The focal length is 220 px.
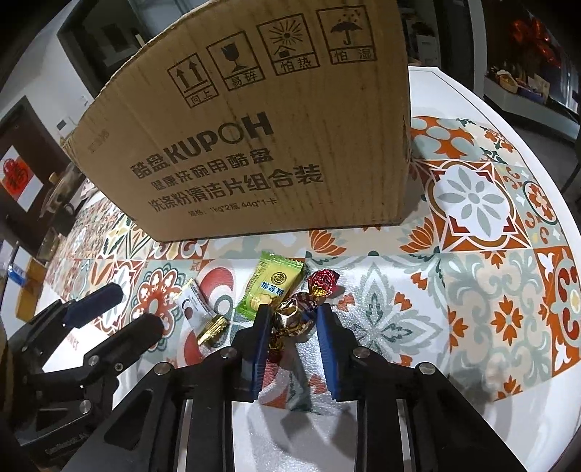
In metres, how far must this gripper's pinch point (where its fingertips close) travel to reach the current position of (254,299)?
0.026

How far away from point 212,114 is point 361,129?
0.221ft

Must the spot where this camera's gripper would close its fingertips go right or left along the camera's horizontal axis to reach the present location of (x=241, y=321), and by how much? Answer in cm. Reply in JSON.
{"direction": "left", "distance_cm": 3.6}

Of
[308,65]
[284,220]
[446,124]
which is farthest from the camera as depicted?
[446,124]

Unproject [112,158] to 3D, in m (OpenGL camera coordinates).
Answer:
(-0.122, 0.062, -0.104)

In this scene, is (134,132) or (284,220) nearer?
(134,132)

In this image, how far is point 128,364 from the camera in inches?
3.07

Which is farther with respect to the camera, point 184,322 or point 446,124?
point 446,124

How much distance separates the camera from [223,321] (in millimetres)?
142

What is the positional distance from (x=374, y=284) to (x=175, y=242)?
0.191 meters

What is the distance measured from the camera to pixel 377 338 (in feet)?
0.368

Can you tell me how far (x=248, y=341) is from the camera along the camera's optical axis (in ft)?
0.285

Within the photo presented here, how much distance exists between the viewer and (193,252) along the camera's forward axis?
19.1cm

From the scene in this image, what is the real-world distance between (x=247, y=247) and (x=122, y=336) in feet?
0.374

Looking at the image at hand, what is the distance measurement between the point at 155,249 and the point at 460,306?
278 millimetres

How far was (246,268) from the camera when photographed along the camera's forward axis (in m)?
0.164

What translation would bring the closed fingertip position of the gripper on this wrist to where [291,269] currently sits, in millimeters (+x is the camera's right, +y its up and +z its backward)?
(-2, 24, -13)

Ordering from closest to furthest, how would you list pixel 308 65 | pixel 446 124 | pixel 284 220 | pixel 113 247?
pixel 308 65
pixel 284 220
pixel 446 124
pixel 113 247

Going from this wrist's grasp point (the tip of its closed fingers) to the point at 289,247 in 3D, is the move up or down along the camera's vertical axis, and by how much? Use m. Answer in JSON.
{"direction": "up", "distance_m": 0.039}

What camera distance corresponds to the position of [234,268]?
6.57 inches

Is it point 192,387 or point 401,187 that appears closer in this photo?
point 192,387

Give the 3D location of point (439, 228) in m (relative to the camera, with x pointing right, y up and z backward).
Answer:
(0.101, 0.015, -0.132)

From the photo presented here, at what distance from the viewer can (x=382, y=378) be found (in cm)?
6.3

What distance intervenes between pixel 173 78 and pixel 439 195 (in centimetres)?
18.8

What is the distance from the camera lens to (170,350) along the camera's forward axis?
14.5 cm

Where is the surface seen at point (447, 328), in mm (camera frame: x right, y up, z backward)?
(88, -45, -100)

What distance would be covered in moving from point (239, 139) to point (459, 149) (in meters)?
0.211
